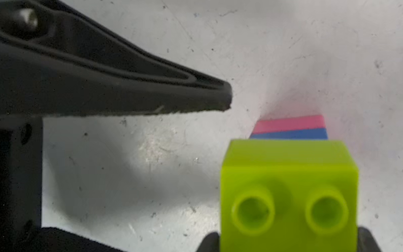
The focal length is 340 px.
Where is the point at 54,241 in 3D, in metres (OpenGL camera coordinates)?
(-0.053, -0.039, -0.158)

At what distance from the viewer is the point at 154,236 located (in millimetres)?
189

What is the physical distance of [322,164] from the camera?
79mm

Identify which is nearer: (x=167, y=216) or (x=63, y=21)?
(x=63, y=21)

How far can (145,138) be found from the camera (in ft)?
0.58

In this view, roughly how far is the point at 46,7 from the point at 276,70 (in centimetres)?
9.0

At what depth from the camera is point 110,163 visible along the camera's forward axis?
18.7 cm

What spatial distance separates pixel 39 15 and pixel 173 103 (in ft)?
0.14

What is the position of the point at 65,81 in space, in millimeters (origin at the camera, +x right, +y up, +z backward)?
(-33, 11, -95)

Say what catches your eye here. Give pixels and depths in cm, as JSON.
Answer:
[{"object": "long lime brick", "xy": [288, 225], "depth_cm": 8.4}]

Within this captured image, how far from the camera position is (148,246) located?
191 mm

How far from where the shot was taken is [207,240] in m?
0.10

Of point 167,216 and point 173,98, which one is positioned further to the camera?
point 167,216

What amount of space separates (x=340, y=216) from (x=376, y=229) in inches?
3.77

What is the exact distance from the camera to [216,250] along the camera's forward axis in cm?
9.2

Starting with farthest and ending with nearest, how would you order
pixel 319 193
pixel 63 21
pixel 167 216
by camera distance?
pixel 167 216, pixel 63 21, pixel 319 193

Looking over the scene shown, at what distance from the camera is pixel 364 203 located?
0.509ft

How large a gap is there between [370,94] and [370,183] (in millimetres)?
39
